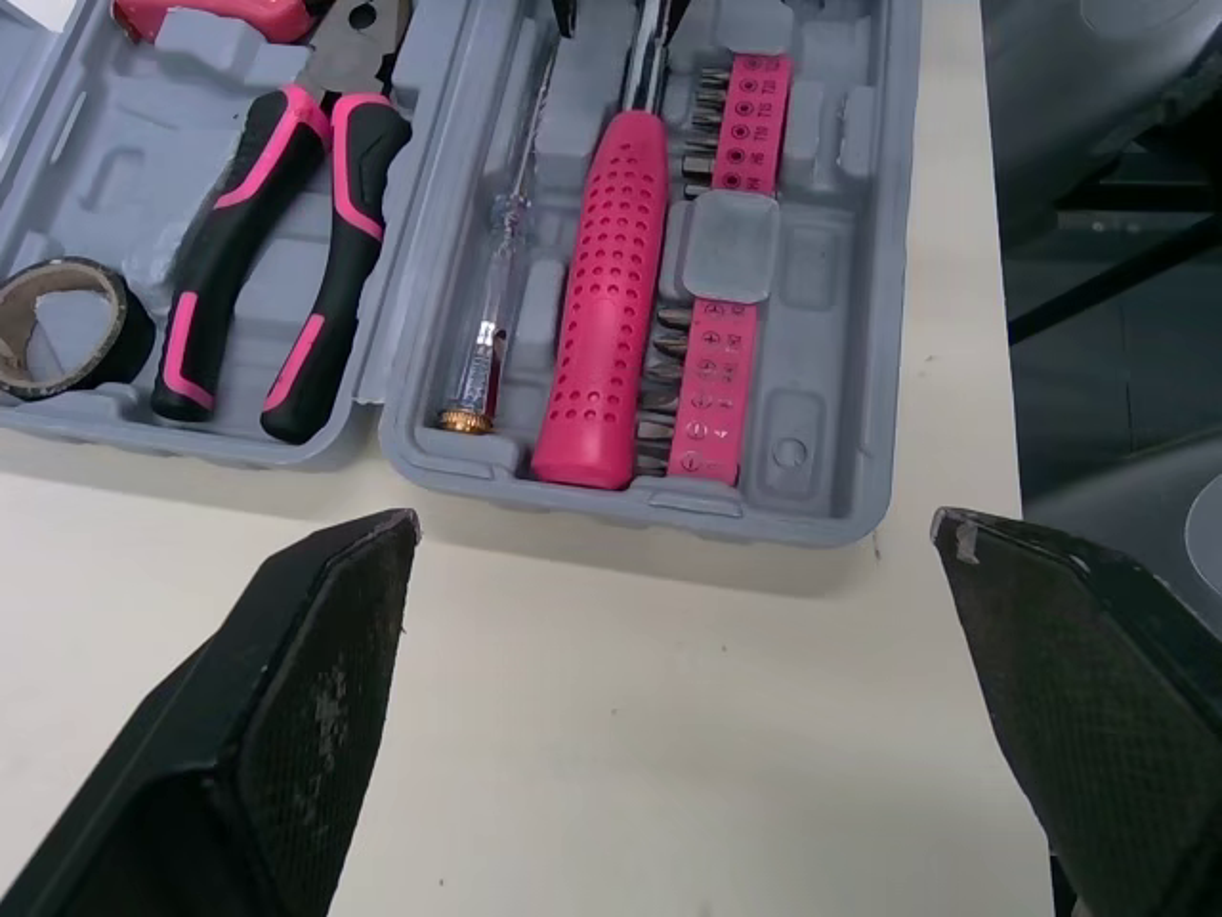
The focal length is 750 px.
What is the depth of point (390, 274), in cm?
18.9
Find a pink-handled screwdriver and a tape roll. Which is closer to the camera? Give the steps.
Pink-handled screwdriver: at (587, 434), depth ~ 17.1 cm
Tape roll: at (121, 354), depth ~ 19.3 cm
Depths: 17.1 < 19.3
Closer: pink-handled screwdriver
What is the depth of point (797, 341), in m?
0.193
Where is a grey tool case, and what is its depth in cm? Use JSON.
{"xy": [121, 128], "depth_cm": 22.4}
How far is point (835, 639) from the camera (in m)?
0.174
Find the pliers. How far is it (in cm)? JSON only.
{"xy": [337, 100], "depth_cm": 21.4}
